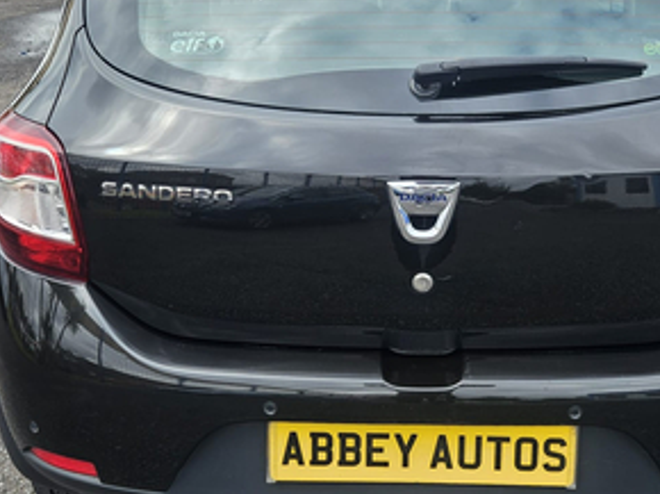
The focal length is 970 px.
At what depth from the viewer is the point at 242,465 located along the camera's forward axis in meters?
1.92

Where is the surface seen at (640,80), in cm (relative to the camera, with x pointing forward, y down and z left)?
(187, -33, -61)

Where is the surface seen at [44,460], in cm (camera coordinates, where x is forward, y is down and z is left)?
(207, 45, 59)

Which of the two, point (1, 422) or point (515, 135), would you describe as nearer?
point (515, 135)

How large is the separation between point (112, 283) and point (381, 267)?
1.75 ft

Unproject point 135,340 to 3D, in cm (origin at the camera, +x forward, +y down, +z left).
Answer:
(193, 18, 38)

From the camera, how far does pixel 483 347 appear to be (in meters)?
1.89

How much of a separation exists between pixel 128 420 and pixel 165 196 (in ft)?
1.46

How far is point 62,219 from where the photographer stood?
193cm

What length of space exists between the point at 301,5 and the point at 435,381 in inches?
32.1

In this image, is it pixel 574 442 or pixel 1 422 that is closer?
pixel 574 442

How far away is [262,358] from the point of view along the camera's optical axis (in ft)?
6.26

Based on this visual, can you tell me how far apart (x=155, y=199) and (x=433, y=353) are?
61 cm

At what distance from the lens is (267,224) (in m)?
1.84

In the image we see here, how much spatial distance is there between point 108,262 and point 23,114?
38 centimetres

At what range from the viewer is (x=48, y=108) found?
2006 millimetres

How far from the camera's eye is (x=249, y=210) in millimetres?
1839

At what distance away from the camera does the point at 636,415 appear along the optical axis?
1.80 metres

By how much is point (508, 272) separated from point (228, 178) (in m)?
0.55

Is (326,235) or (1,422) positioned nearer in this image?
(326,235)

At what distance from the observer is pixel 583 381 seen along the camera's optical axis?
71.5 inches
